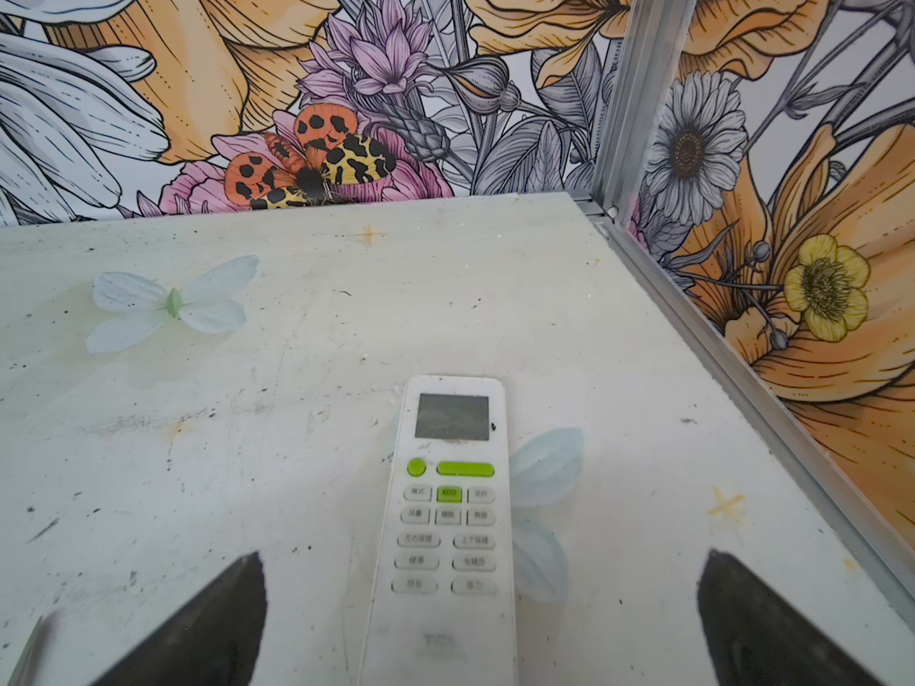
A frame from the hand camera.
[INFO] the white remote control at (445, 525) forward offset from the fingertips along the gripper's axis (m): 0.08
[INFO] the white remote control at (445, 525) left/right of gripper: left
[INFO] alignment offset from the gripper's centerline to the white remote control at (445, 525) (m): 0.02 to the left, 0.07 down
